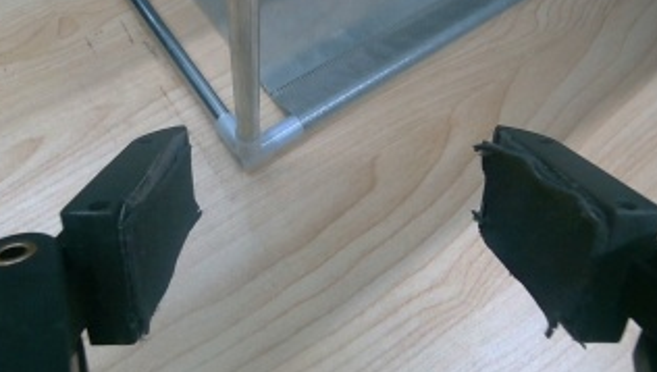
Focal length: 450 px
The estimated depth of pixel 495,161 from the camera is 0.101 m.
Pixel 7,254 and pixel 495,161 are 0.095 m apart.
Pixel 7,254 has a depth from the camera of 0.069 m.
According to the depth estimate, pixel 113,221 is 0.071 m from the camera.
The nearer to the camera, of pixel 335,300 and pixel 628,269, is pixel 628,269.
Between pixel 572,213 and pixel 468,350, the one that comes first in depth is pixel 572,213.
